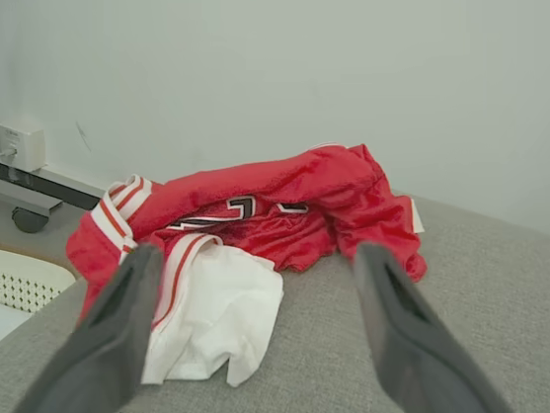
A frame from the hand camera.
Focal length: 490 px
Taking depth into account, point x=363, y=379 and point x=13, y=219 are 833 mm apart.
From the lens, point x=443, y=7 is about 653 mm away.
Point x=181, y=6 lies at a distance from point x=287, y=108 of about 238 mm.
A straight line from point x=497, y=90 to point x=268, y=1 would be 348 mm long.
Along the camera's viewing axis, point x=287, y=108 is 781 mm out.
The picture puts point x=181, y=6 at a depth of 768 mm.
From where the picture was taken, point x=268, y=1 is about 721 mm away.
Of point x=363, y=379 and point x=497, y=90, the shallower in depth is point x=363, y=379.
